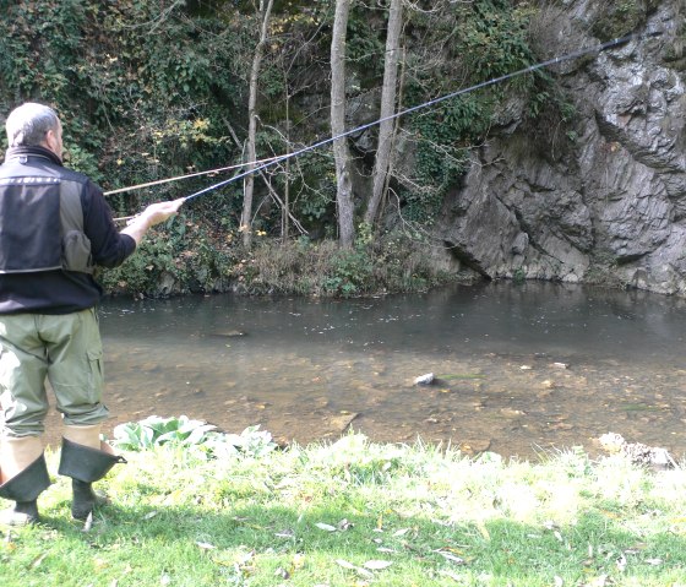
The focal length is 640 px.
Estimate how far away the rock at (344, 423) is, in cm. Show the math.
Opposite edges: (330, 419), (359, 416)
Actual size ≈ 29.0 cm
Size in the image = √((359 − 330)² + (419 − 416)²) = 29 px
Depth = focal length × actual size ÷ size in the image = 640 × 29.0 ÷ 29 = 640.0 cm
